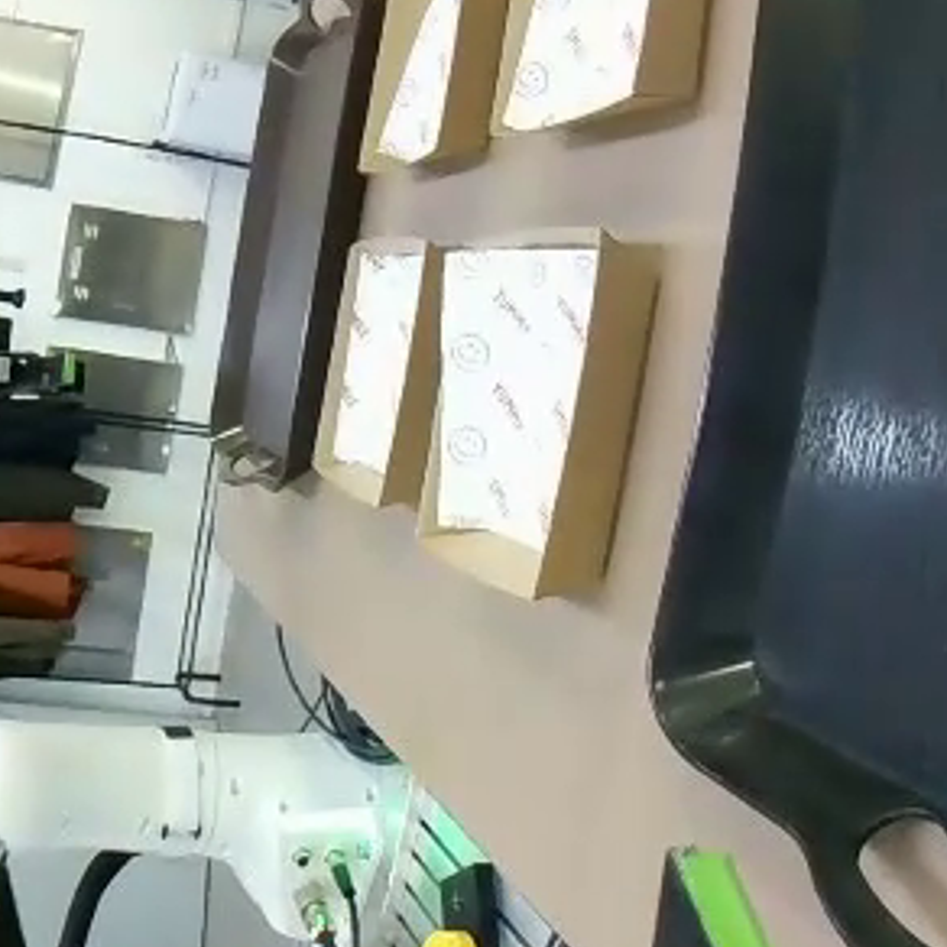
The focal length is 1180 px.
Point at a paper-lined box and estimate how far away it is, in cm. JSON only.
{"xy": [384, 287], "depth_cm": 67.6}
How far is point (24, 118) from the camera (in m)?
4.23
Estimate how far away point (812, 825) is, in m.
0.29
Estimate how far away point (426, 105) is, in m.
0.64
